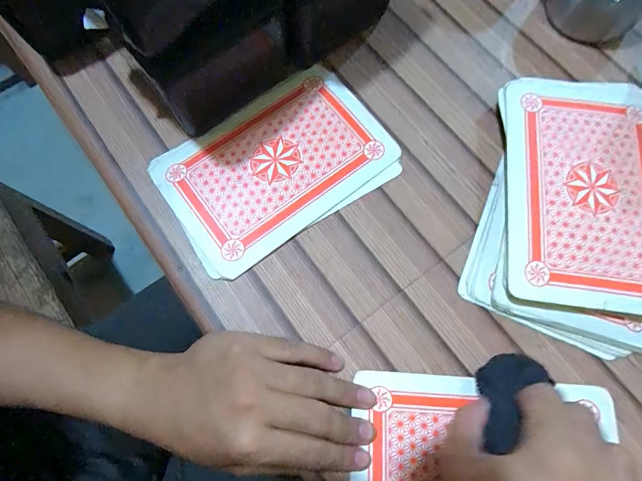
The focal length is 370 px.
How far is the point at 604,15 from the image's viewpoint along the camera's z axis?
34.9 cm

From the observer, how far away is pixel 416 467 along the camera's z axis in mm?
259

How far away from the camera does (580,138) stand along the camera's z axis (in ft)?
1.027

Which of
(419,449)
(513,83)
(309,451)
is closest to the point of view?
(309,451)

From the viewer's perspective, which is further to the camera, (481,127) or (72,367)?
(481,127)

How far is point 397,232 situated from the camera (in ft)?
1.018

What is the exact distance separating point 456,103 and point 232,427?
1.068ft

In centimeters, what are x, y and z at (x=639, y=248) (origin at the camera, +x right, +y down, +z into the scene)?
(23.6, 0.6, 28.8)

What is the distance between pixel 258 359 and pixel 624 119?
35.1cm

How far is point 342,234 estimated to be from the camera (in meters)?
0.307

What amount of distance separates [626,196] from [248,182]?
29.6cm

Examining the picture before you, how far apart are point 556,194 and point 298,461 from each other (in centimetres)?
27.0

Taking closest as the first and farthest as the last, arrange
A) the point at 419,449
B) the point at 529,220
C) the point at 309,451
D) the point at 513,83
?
the point at 309,451 → the point at 419,449 → the point at 529,220 → the point at 513,83

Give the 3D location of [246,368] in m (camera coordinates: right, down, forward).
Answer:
(-0.049, 0.084, 0.240)

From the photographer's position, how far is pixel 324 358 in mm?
263

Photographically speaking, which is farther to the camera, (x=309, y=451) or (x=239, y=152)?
(x=239, y=152)

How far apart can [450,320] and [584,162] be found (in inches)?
6.55

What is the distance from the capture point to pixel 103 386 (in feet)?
0.878

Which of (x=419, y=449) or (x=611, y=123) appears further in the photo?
(x=611, y=123)

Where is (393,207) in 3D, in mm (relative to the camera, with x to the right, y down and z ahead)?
(60, -28, 315)

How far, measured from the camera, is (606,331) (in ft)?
0.934

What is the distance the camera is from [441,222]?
0.314 metres

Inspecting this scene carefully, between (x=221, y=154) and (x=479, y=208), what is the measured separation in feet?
0.731
